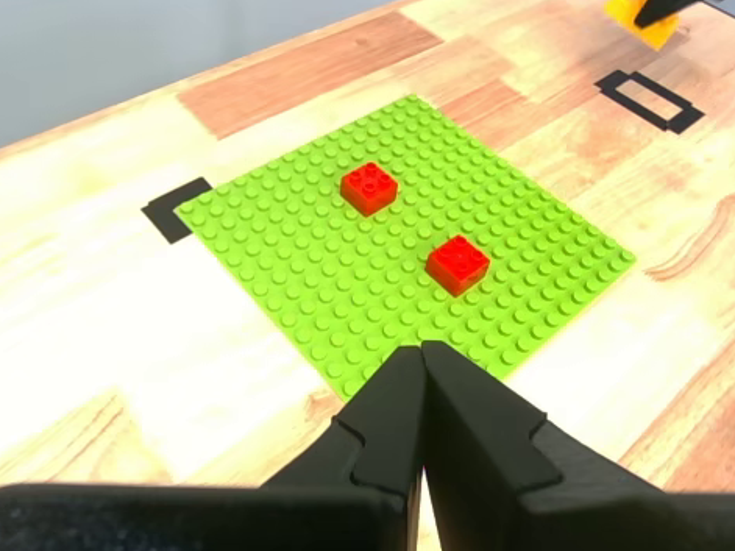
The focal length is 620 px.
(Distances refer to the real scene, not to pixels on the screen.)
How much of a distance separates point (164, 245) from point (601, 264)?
32.5 centimetres

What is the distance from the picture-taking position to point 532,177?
1.720ft

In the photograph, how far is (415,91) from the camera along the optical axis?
584 mm

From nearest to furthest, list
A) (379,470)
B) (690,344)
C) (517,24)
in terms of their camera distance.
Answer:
1. (379,470)
2. (690,344)
3. (517,24)

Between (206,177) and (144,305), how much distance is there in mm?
127

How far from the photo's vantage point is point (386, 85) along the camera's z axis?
587mm

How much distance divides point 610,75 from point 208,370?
51.3 cm

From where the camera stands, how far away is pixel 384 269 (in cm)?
44.4

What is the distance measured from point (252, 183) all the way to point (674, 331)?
33.3 centimetres

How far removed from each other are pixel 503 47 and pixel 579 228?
264 millimetres

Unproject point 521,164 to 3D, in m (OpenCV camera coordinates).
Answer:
(0.134, -0.097, 0.533)

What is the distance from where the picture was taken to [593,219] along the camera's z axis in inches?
19.66

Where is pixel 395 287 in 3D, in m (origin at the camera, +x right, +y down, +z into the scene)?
(0.020, 0.009, 0.435)

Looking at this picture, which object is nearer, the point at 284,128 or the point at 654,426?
the point at 654,426

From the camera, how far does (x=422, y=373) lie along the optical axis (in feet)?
0.295

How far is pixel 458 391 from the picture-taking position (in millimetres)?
83

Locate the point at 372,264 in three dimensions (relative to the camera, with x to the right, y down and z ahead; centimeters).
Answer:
(0.3, -0.8, 44.2)

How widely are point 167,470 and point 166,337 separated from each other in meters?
0.087

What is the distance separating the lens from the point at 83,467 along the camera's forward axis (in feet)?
1.107

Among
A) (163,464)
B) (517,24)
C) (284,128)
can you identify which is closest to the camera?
(163,464)

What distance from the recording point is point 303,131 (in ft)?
1.741

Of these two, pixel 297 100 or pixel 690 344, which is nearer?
pixel 690 344

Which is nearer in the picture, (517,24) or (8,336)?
(8,336)
